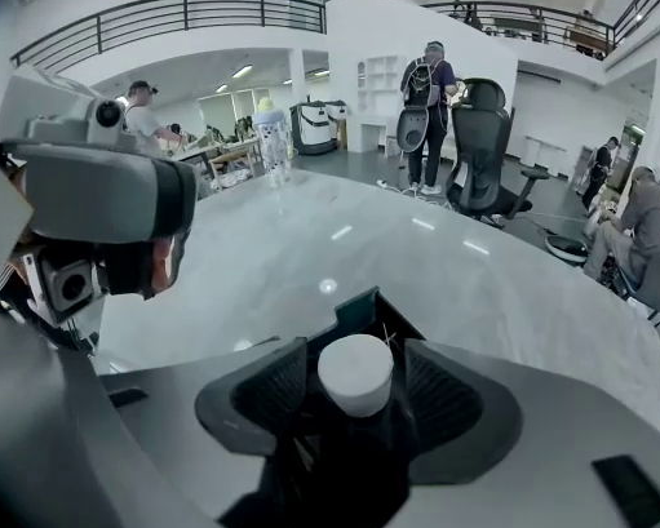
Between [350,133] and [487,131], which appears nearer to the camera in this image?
[487,131]

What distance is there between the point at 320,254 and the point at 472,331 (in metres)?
0.248

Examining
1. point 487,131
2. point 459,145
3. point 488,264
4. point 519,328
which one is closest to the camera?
point 519,328

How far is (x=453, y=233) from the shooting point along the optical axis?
12.93 inches

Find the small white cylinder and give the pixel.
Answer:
(357, 368)

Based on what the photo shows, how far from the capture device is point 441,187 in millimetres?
2202

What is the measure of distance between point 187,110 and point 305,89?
13.049 feet

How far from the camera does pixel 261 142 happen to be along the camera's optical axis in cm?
45.5

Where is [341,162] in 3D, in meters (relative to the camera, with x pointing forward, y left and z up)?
(3.275, -0.188, 1.862)

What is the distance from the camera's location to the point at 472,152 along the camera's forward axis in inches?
35.87

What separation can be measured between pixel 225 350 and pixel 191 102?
25.298 feet

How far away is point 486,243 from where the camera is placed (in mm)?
296

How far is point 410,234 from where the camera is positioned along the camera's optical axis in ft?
1.123

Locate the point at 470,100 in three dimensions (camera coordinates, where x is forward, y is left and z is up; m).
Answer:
(0.720, -0.789, 0.933)

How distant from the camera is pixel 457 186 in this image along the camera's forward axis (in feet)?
3.726

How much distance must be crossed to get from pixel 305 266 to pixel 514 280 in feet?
1.108

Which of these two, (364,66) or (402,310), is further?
(364,66)

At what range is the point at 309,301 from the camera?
264mm
